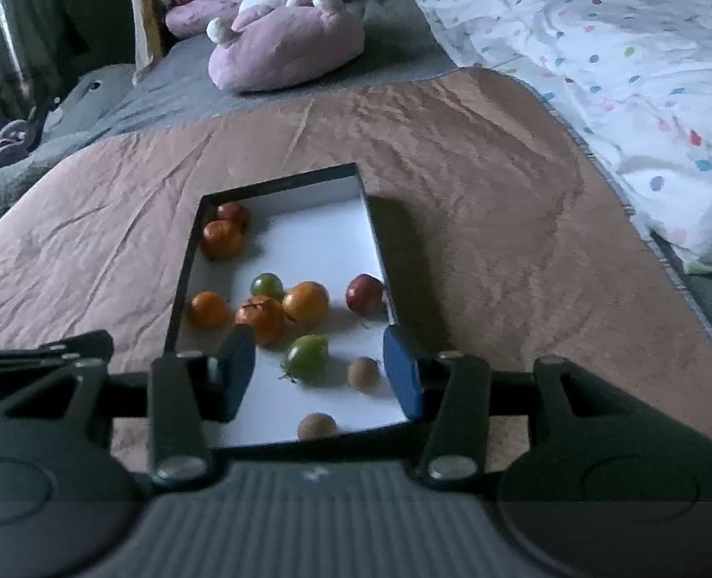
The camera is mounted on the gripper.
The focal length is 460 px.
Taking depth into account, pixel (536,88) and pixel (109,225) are 64.8 centimeters apart.
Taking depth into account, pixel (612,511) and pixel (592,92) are 64.5 centimeters apart.
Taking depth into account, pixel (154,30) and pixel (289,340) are 139.2 centimeters apart.
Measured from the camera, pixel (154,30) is 125.4 centimeters away.
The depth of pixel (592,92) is 53.9 centimeters.
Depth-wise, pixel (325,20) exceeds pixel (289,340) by 33.6 centimeters.
